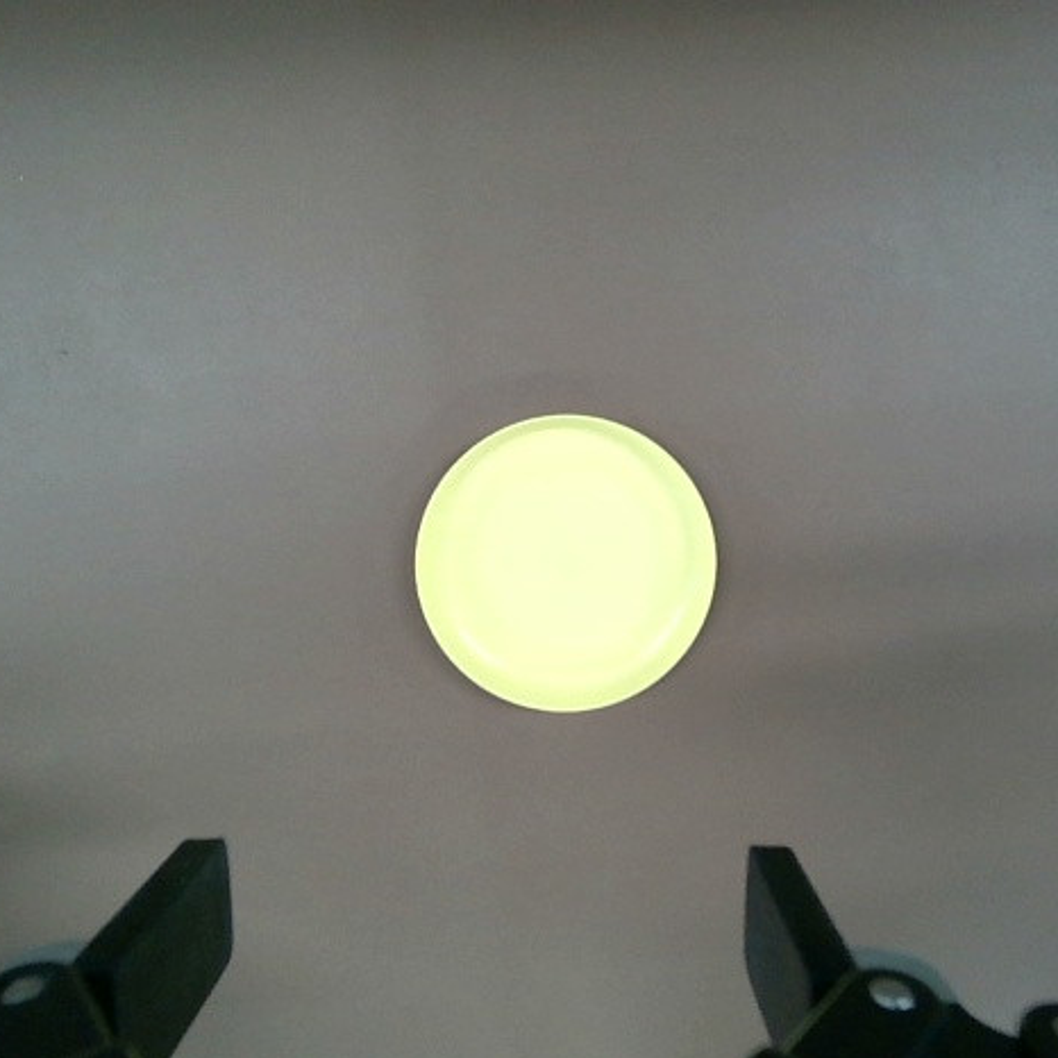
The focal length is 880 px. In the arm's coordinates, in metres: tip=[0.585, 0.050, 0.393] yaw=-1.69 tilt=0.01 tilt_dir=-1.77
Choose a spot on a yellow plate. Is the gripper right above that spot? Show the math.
Yellow plate: at (566, 559)
Going straight down, the gripper lands at: (524, 572)
Error right in the image ≈ 0.026 m
Error up in the image ≈ 0.007 m
Image right, in the arm's axes = (cos(yaw), sin(yaw)) = (cos(-1.69), sin(-1.69)) = (-0.119, -0.993)
Image up, in the arm's axes = (-sin(yaw), cos(yaw)) = (0.993, -0.119)
Move = error right × image right + error up × image up = 0.026 × (-0.119, -0.993) + 0.007 × (0.993, -0.119) = (0.004, -0.027) m
Target = tip + move = (0.585, 0.050) + (0.004, -0.027) = (0.589, 0.023) m
Distance to move = √(0.004² + (-0.027)²) = 0.027 m
Lined up (within 0.02 m)? 0.027 ≥ 0.02, so no
